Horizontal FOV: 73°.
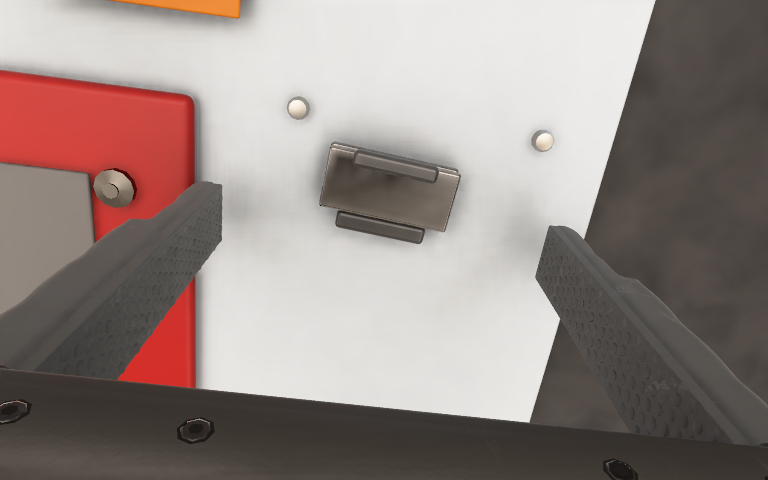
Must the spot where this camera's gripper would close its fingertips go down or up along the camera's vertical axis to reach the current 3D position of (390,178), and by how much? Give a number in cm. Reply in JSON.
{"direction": "up", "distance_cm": 2.2}

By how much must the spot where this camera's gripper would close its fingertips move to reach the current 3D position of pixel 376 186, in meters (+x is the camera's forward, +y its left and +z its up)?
(0.000, 0.003, 0.018)

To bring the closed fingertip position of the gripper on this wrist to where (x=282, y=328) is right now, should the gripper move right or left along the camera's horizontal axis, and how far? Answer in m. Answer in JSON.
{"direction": "left", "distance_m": 0.048}

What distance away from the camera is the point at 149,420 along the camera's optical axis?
0.228 ft

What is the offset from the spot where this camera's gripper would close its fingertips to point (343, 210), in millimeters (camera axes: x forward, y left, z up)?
(4, 17, 9)

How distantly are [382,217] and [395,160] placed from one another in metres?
0.026

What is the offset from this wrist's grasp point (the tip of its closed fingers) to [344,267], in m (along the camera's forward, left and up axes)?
(0.026, 0.018, -0.015)

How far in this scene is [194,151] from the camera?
21.0 centimetres

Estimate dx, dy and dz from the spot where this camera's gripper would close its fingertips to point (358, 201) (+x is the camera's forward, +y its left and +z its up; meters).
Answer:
(0.003, 0.011, 0.013)

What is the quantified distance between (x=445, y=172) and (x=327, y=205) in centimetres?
5.0

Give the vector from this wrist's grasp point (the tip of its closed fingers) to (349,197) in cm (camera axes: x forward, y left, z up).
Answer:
(0.2, 1.4, 1.4)

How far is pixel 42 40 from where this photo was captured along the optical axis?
0.648 feet

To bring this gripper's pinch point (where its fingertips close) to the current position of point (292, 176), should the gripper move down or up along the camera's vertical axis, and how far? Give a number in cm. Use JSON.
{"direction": "up", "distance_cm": 2.4}

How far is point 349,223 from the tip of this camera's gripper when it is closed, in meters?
0.017

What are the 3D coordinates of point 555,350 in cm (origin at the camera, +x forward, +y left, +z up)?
(26.0, -8.6, -5.5)

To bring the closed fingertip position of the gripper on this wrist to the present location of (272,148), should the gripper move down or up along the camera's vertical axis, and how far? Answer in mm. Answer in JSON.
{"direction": "up", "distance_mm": 35}

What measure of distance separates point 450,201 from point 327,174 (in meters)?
0.051

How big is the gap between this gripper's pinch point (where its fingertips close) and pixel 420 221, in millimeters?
17

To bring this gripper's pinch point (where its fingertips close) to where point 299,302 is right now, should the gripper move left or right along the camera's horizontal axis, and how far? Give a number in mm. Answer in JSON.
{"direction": "left", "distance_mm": 40}

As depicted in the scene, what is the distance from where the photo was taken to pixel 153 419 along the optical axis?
0.070 m
